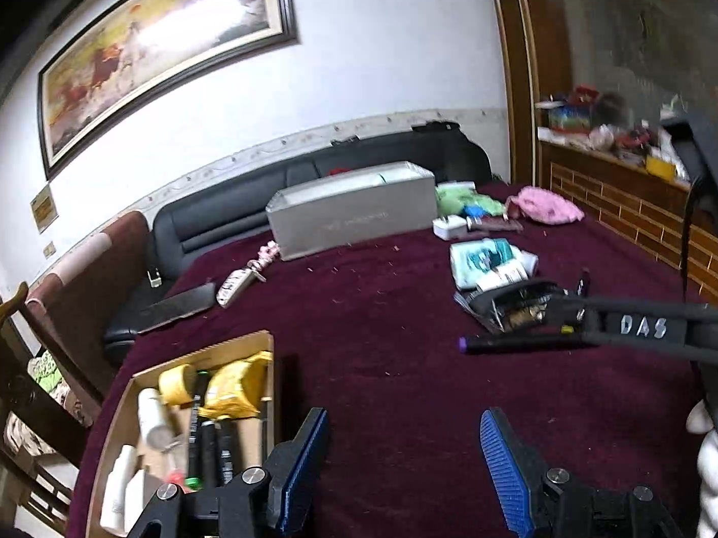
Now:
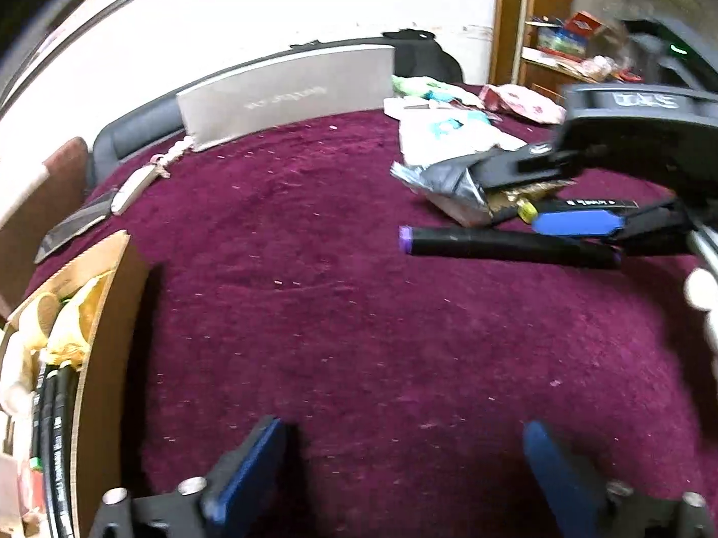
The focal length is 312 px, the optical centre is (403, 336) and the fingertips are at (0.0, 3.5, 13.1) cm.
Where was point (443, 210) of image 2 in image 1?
[484, 324]
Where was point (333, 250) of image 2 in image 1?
[418, 352]
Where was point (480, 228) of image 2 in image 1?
[506, 335]
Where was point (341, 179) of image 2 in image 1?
[414, 299]
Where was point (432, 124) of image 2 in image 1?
[472, 255]
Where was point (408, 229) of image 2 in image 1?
[463, 339]
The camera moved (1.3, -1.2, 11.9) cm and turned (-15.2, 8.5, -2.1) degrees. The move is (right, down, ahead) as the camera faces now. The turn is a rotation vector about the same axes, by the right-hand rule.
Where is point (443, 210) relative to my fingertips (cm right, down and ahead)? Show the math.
Match in image 1: (484, 324)
Lens distortion: too large to triangulate
Depth by eye ≈ 18.3 cm
Right of the camera ≈ 2.5 cm
Down from the camera ≈ -7.9 cm
Offset = (right, down, depth) - fingertips = (2.5, -7.9, 18.3) - (0.0, 3.5, 13.1) = (2.5, -11.4, 5.2) cm
Between the fingers? no
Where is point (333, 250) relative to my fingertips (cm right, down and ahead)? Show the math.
Match in image 1: (418, 352)
Lens distortion: too large to triangulate
Depth by eye ≈ 17.5 cm
Right of the camera ≈ -4.1 cm
Down from the camera ≈ -5.0 cm
Offset = (right, down, depth) - fingertips = (-4.1, -5.0, 17.5) - (0.0, 3.5, 13.1) = (-4.1, -8.5, 4.4) cm
Between the fingers? no
